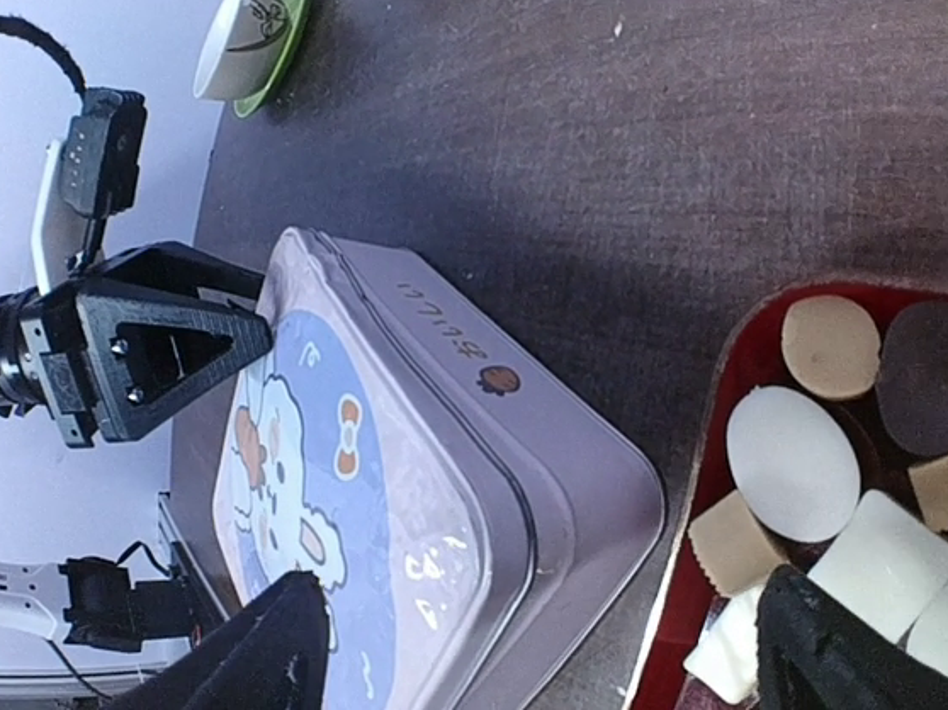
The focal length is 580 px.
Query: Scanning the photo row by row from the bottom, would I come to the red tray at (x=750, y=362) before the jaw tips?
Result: no
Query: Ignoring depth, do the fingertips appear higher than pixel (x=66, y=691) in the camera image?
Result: yes
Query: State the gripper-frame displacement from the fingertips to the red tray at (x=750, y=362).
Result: right 2.0 inches, up 0.8 inches, forward 2.0 inches
